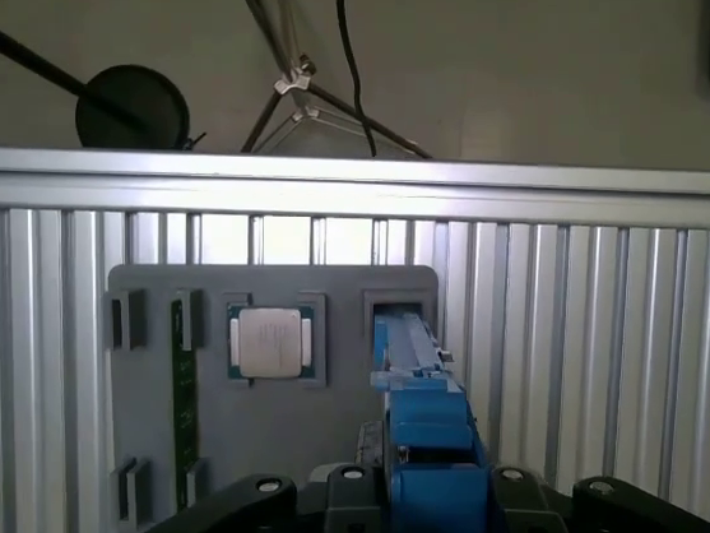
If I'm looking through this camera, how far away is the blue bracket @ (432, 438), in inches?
About 4.8 inches from the camera.
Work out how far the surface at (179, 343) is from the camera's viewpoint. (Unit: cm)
I'd say 30.5 centimeters.
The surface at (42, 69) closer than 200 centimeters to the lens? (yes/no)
Yes.
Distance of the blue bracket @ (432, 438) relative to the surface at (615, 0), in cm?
Best guess: 134.7 centimeters.
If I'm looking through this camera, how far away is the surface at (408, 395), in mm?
It's about 136 millimeters away.
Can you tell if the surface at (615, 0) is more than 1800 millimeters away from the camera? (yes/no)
No.
